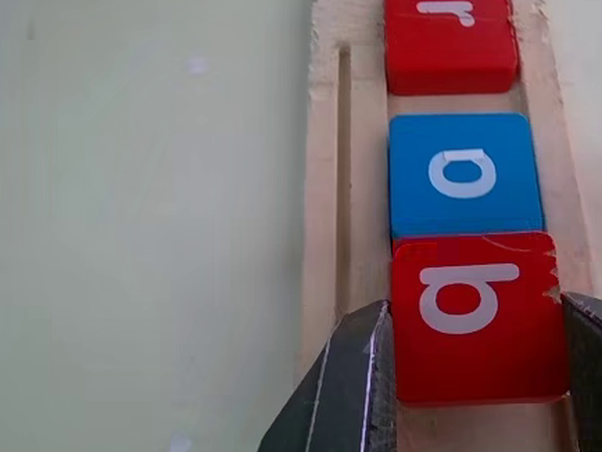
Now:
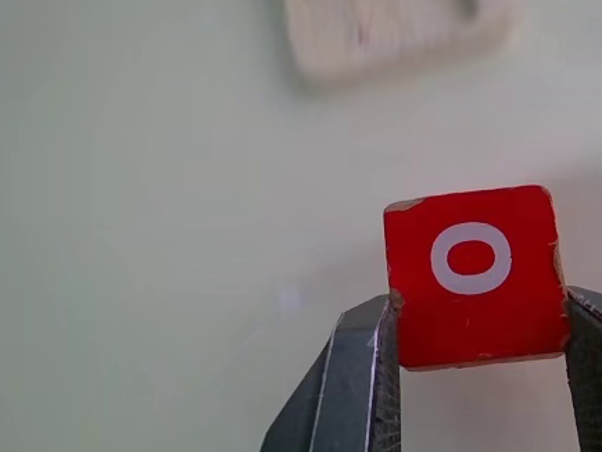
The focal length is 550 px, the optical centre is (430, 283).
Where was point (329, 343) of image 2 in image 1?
on the gripper
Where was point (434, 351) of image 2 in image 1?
moved
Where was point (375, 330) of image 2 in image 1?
on the gripper
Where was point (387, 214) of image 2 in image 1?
moved
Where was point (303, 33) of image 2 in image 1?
out of view
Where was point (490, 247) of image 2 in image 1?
moved
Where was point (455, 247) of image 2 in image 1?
moved
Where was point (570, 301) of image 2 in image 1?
on the gripper
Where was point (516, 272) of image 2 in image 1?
moved
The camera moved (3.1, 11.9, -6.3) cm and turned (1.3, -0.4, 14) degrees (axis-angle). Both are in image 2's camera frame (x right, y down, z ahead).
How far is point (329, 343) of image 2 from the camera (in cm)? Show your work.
Match in image 1: it moves with the camera, so can't triangulate
Depth ≈ 8.0 cm
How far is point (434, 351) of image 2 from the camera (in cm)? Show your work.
Match in image 1: it moved, so can't triangulate
Depth ≈ 9.7 cm
